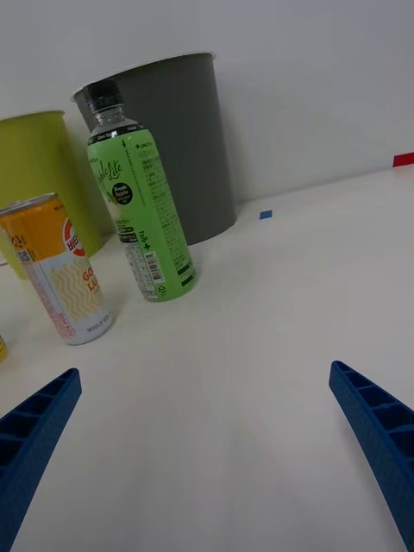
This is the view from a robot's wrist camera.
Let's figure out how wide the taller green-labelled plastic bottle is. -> 2.4 inches
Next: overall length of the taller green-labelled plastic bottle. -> 8.1 inches
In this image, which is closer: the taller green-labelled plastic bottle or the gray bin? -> The taller green-labelled plastic bottle
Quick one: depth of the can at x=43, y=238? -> 10.8 inches
